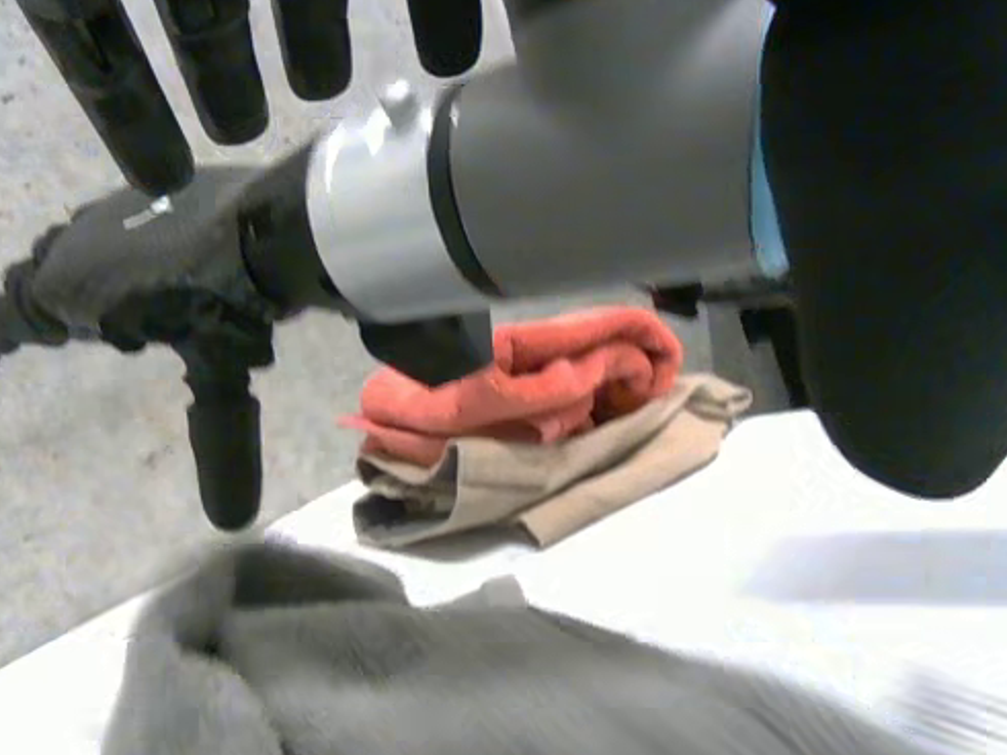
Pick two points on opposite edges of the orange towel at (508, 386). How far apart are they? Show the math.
True size ≈ 24.8 cm
Endpoints: (346, 419), (680, 353)
Size in pixels = √((680 - 346)² + (419 - 353)²) = 340 px
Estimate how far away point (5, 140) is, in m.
0.686
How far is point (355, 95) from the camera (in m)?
1.000
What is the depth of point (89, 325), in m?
0.270
